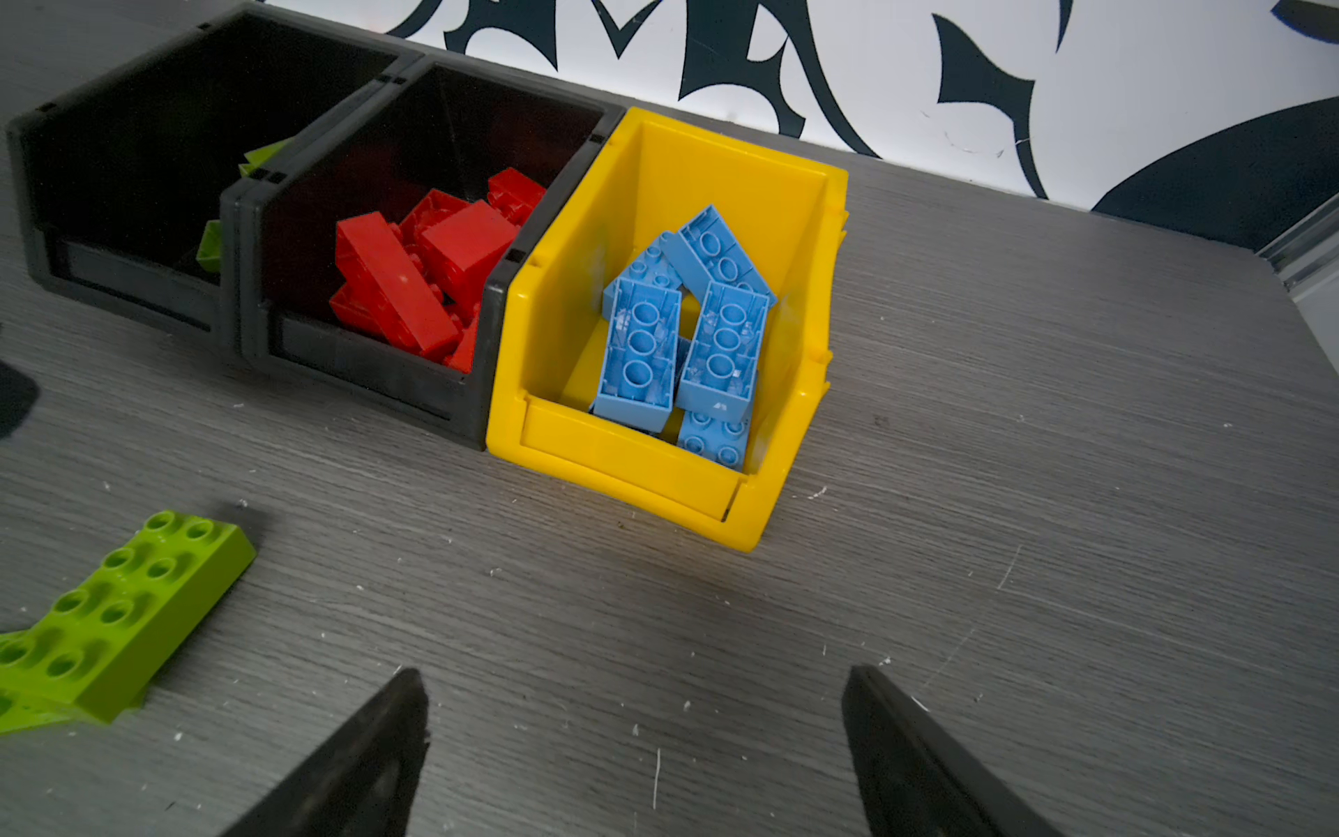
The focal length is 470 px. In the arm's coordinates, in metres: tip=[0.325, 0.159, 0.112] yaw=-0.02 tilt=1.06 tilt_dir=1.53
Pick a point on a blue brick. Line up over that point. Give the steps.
Blue brick: at (634, 399)
Going straight down, the gripper lands at: (629, 725)
Gap right in the image ≈ 0.001 m
Gap up in the image ≈ 0.109 m
Image right, in the arm's axes = (cos(yaw), sin(yaw)) = (cos(-0.02), sin(-0.02)) = (1.000, -0.020)
Image up, in the arm's axes = (-sin(yaw), cos(yaw)) = (0.020, 1.000)
Move = gap right * image right + gap up * image up = 0.001 * (1.000, -0.020) + 0.109 * (0.020, 1.000) = (0.003, 0.109) m
New position = tip + move = (0.325, 0.159) + (0.003, 0.109) = (0.328, 0.268) m
Distance to move = sqrt(0.003^2 + 0.109^2) = 0.109 m
Lined up before the move (within 0.02 m)? 0.109 >= 0.02, so no
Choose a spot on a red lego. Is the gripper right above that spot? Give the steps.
Red lego: at (374, 263)
Going straight down, the gripper lands at: (629, 725)
Gap right in the image ≈ -0.115 m
Gap up in the image ≈ 0.163 m
Image right, in the arm's axes = (cos(yaw), sin(yaw)) = (cos(-0.02), sin(-0.02)) = (1.000, -0.020)
Image up, in the arm's axes = (-sin(yaw), cos(yaw)) = (0.020, 1.000)
Move = gap right * image right + gap up * image up = -0.115 * (1.000, -0.020) + 0.163 * (0.020, 1.000) = (-0.112, 0.165) m
New position = tip + move = (0.325, 0.159) + (-0.112, 0.165) = (0.213, 0.324) m
Distance to move = sqrt((-0.112)^2 + 0.165^2) = 0.199 m
Lined up (within 0.02 m)? 0.199 >= 0.02, so no
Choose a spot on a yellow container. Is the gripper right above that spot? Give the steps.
Yellow container: at (667, 167)
Going straight down, the gripper lands at: (629, 725)
Gap right in the image ≈ 0.018 m
Gap up in the image ≈ 0.241 m
Image right, in the arm's axes = (cos(yaw), sin(yaw)) = (cos(-0.02), sin(-0.02)) = (1.000, -0.020)
Image up, in the arm's axes = (-sin(yaw), cos(yaw)) = (0.020, 1.000)
Move = gap right * image right + gap up * image up = 0.018 * (1.000, -0.020) + 0.241 * (0.020, 1.000) = (0.023, 0.241) m
New position = tip + move = (0.325, 0.159) + (0.023, 0.241) = (0.348, 0.400) m
Distance to move = sqrt(0.023^2 + 0.241^2) = 0.242 m
Lined up (within 0.02 m)? 0.242 >= 0.02, so no
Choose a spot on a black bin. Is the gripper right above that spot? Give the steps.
Black bin: at (471, 117)
Going straight down, the gripper lands at: (629, 725)
Gap right in the image ≈ -0.095 m
Gap up in the image ≈ 0.284 m
Image right, in the arm's axes = (cos(yaw), sin(yaw)) = (cos(-0.02), sin(-0.02)) = (1.000, -0.020)
Image up, in the arm's axes = (-sin(yaw), cos(yaw)) = (0.020, 1.000)
Move = gap right * image right + gap up * image up = -0.095 * (1.000, -0.020) + 0.284 * (0.020, 1.000) = (-0.089, 0.286) m
New position = tip + move = (0.325, 0.159) + (-0.089, 0.286) = (0.236, 0.445) m
Distance to move = sqrt((-0.089)^2 + 0.286^2) = 0.300 m
Lined up (within 0.02 m)? 0.300 >= 0.02, so no
